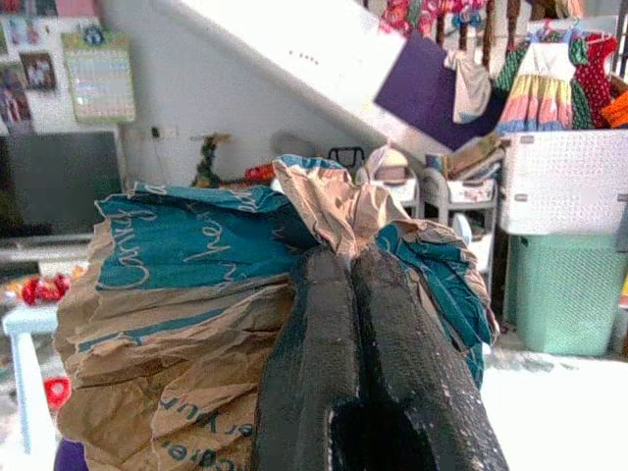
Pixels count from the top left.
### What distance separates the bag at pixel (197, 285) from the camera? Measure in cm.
10.5 centimeters

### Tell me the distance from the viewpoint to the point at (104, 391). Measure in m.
0.093 meters

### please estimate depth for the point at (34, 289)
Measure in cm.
111.2 centimeters

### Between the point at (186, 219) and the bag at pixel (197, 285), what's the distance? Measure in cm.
2.2 centimeters

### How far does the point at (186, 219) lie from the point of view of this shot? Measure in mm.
116 millimeters

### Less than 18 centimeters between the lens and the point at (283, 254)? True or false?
true

